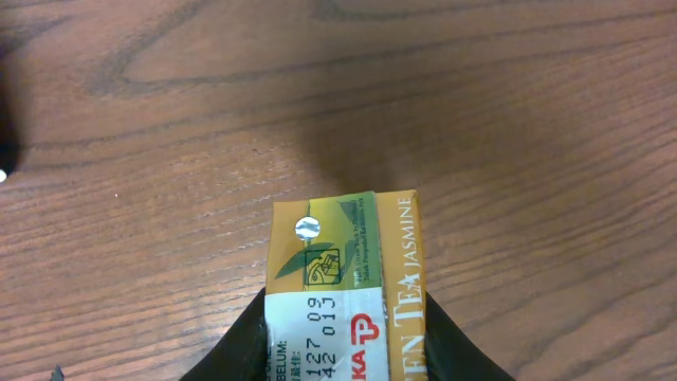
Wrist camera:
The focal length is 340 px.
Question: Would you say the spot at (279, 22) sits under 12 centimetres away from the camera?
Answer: No.

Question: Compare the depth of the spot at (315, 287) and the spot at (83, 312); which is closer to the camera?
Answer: The spot at (315, 287).

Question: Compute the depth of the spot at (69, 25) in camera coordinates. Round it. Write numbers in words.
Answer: Twenty centimetres.

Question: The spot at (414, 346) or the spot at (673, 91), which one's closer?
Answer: The spot at (414, 346).

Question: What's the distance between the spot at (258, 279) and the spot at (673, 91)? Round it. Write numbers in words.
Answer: Twenty-seven centimetres.

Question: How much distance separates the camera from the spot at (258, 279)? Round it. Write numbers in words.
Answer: Twenty centimetres.

